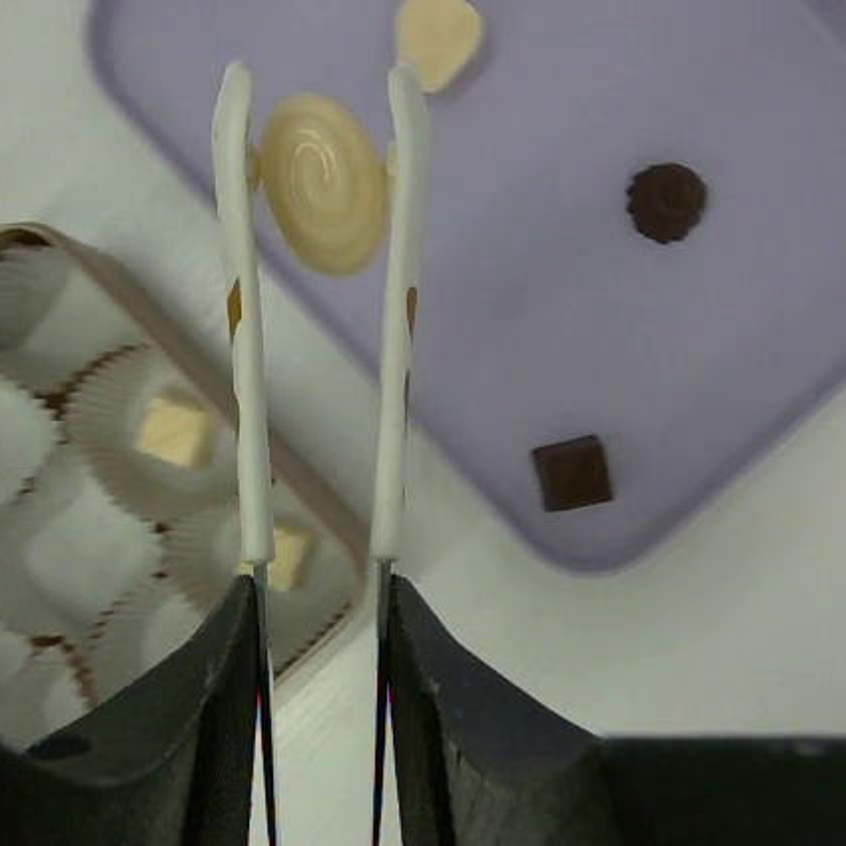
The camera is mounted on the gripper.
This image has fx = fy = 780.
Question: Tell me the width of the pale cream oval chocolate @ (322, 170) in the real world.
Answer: 23 millimetres wide.

